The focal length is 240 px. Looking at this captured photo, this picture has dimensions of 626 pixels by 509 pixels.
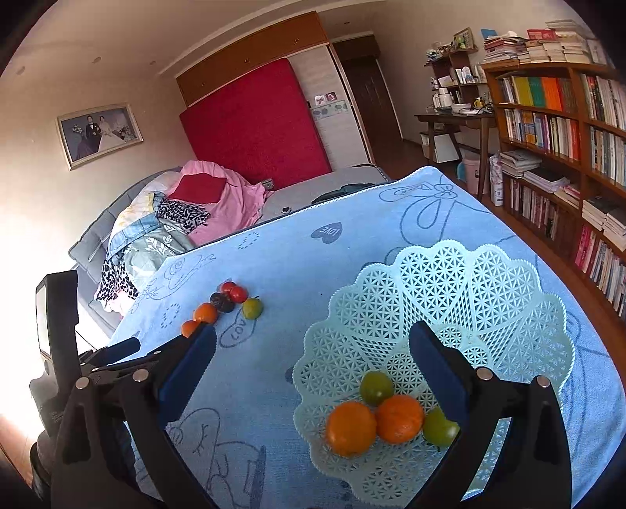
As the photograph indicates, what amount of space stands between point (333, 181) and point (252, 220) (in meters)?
0.773

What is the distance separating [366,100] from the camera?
4.373 m

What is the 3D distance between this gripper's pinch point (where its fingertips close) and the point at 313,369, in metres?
0.083

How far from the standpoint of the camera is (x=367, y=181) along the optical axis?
1713 mm

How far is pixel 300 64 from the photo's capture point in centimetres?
253.1

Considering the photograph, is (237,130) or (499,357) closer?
(499,357)

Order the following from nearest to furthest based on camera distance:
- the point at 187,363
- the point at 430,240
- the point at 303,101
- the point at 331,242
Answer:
the point at 187,363 < the point at 430,240 < the point at 331,242 < the point at 303,101

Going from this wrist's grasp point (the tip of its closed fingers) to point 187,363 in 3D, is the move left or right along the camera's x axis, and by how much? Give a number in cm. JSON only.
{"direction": "left", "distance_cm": 4.7}

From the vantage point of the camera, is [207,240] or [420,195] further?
[207,240]

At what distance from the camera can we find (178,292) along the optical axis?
459 mm

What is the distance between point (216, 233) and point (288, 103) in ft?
7.263

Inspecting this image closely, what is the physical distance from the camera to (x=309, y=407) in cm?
16.0

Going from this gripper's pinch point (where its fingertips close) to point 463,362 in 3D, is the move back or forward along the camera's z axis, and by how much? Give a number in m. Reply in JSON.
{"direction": "back", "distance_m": 0.061}

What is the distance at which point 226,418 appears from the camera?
0.206 meters

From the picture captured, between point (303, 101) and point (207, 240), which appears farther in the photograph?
point (303, 101)

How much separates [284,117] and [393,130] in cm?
310.1

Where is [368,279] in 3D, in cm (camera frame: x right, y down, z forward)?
(5.6, 2.2, 22.8)

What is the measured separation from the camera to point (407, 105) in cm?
345.4

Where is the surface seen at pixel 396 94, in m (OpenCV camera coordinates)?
(1.720, -3.226, 3.753)

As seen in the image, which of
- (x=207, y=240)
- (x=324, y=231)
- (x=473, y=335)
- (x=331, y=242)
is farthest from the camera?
(x=207, y=240)

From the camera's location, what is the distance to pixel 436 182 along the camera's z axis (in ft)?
1.484

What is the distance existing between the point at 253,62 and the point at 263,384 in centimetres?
377.4

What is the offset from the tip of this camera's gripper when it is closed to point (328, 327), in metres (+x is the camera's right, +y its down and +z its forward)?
(0.016, 0.028, 0.085)

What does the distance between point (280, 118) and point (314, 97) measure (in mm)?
638

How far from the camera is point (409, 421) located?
5.04 inches

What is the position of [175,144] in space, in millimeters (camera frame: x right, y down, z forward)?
(-1841, -1530, 2651)

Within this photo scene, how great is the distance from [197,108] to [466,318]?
382.8 cm
